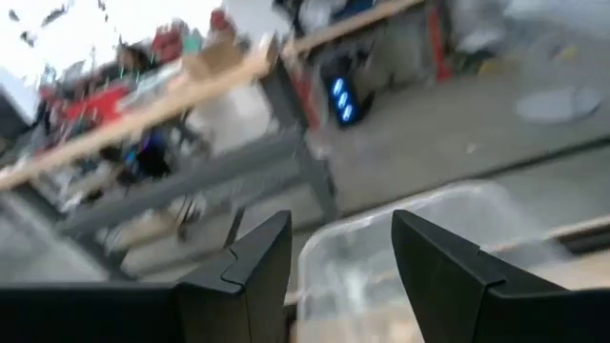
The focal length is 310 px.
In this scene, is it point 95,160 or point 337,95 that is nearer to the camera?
point 95,160

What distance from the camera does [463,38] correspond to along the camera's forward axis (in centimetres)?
327.1

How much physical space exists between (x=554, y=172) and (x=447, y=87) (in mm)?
1641

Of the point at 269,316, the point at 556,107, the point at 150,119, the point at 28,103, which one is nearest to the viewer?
the point at 269,316

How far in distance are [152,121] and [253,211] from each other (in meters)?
1.329

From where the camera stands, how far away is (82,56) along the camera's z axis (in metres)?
3.119

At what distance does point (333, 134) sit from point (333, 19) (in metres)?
1.123

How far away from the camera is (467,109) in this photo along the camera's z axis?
2.579 metres

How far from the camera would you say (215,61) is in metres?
1.096

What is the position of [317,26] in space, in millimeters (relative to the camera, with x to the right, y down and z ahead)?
(98, -1448, 2994)

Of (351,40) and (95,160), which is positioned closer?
(95,160)

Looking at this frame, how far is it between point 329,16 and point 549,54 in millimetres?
2037

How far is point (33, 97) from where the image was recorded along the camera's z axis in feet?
5.144

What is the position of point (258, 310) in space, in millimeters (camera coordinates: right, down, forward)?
(-11, 29, 67)

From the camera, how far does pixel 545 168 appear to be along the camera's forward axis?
1720 millimetres

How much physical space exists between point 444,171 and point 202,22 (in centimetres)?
281.1

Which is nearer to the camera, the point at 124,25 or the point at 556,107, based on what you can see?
the point at 556,107

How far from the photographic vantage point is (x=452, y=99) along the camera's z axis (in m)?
2.824

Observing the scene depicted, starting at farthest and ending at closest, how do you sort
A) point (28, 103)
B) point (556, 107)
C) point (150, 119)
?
point (556, 107)
point (28, 103)
point (150, 119)

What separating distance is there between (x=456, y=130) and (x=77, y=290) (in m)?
2.668

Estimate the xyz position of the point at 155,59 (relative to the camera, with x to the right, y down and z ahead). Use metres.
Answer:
(-1.425, -1.081, 2.872)

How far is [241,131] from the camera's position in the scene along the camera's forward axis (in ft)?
11.490

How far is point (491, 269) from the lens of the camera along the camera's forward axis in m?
0.064
